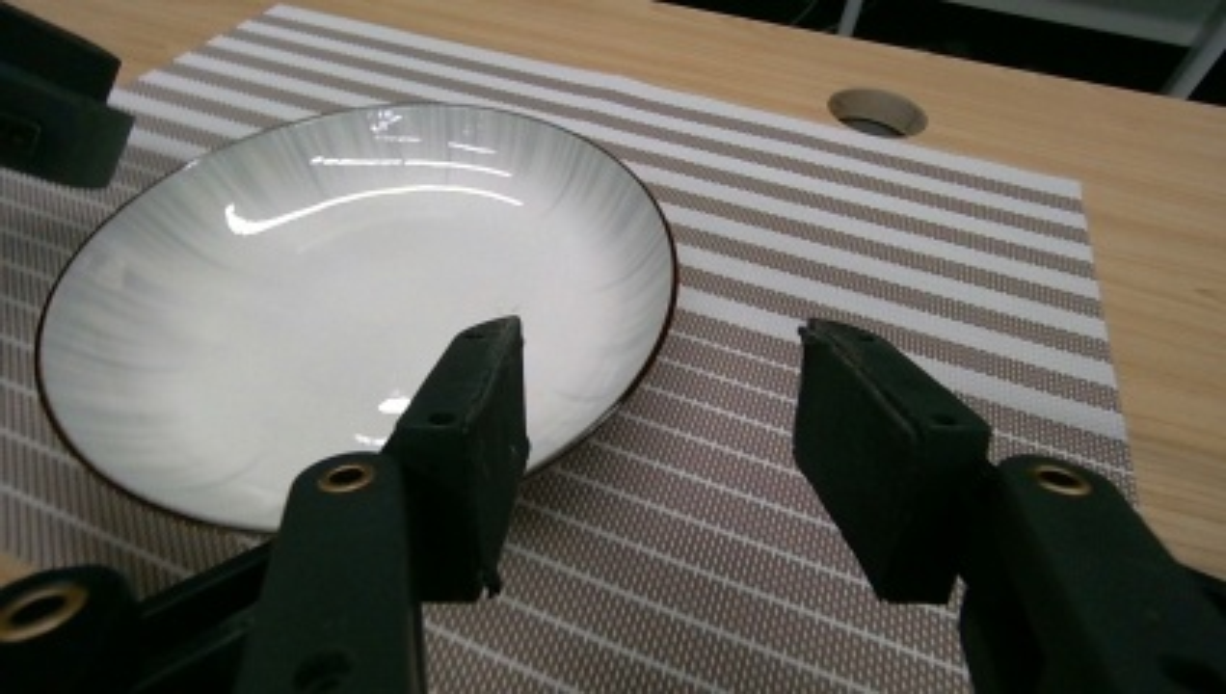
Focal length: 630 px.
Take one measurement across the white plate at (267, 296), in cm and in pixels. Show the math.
Physical span: about 17.1 cm
Edges: (41, 381), (669, 236)
Span in pixels = sqrt((669 - 41)^2 + (381 - 236)^2) = 645 px
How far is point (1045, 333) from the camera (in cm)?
22.1
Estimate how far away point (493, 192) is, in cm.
24.5
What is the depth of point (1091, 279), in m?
0.242
